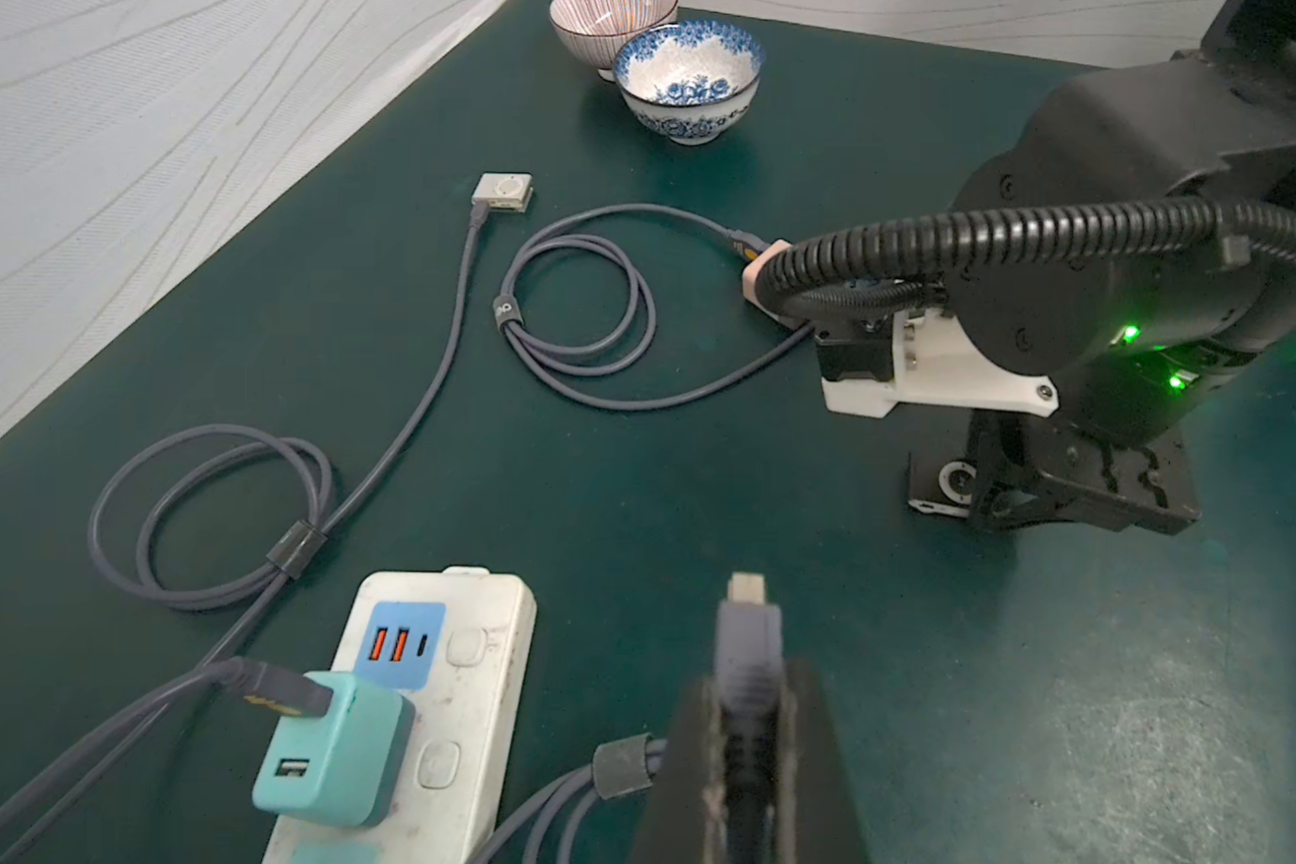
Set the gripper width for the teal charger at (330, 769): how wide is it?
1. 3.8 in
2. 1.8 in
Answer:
2.
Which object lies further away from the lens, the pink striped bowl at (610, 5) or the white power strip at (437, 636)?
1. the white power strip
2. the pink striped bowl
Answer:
2.
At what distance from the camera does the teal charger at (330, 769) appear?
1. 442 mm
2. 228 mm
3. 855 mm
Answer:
2.
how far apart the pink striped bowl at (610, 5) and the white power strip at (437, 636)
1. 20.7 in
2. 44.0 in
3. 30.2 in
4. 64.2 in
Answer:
1.
